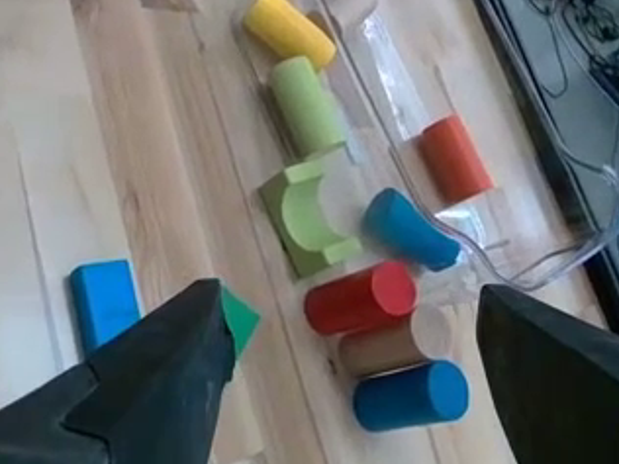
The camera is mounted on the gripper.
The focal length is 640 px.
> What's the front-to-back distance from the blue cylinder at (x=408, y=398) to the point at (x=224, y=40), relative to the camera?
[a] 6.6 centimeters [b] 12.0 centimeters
a
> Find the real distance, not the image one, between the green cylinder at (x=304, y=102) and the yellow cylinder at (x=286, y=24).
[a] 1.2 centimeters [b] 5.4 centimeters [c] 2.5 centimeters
b
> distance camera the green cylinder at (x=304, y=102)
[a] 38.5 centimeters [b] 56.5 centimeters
a
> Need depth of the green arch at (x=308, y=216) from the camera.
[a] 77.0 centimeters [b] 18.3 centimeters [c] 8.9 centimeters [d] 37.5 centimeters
d
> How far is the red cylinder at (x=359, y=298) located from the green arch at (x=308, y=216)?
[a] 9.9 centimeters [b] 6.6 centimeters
b
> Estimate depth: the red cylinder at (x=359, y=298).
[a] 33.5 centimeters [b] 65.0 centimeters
a
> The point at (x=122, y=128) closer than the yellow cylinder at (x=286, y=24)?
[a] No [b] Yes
b
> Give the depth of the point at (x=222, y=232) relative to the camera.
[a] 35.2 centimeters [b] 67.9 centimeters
a
